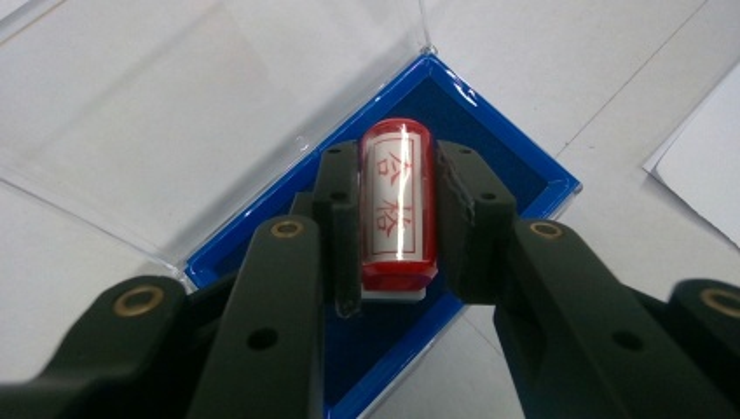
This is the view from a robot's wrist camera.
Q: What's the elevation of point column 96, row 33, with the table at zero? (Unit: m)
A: 0.000
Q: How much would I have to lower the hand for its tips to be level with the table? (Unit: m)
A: 0.052
